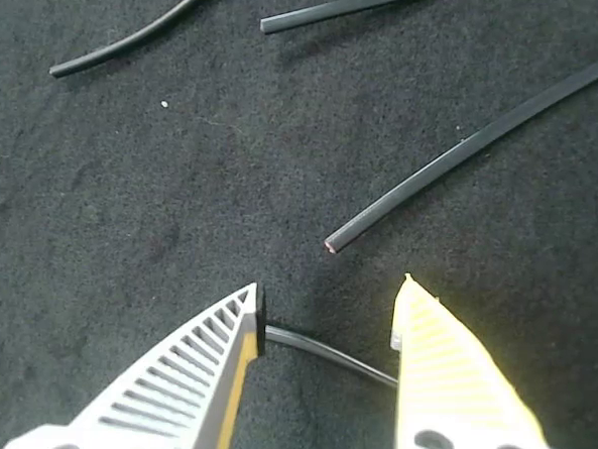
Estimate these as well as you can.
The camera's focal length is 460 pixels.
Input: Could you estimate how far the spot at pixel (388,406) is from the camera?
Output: 13.1 cm, roughly.
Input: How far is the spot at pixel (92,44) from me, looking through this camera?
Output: Looks like 16.5 cm.
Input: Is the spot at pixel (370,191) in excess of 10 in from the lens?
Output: no
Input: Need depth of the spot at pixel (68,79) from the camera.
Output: About 16.6 cm from the camera.
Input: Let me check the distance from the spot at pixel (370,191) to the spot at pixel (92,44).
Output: roughly 11.5 cm
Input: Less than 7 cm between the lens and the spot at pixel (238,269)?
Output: no
